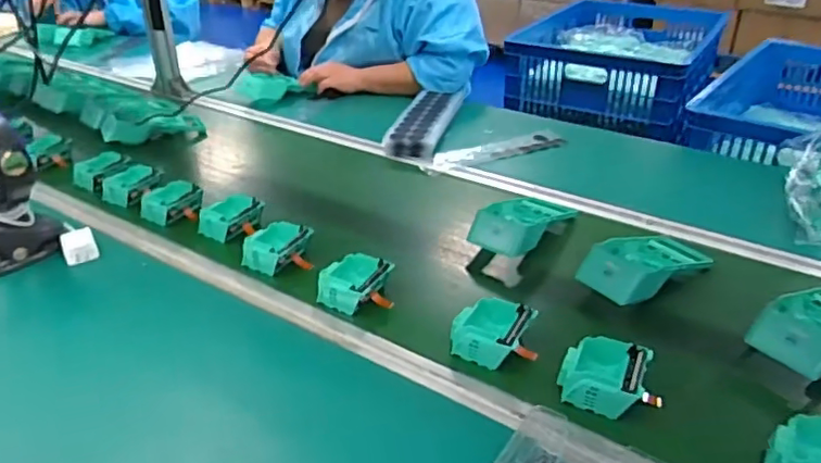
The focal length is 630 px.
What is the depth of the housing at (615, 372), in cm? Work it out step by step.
Endpoints: (560, 400), (662, 400)
Physical size ≈ 10.4 cm
Size in the image = 662 - 560 = 102 px
Distance from the camera = focal length · physical size / size in the image = 630 · 10.4 / 102 = 64.2 cm
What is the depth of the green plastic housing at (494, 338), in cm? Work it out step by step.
Endpoints: (451, 354), (537, 354)
Physical size ≈ 9.6 cm
Size in the image = 537 - 451 = 86 px
Distance from the camera = focal length · physical size / size in the image = 630 · 9.6 / 86 = 70.3 cm
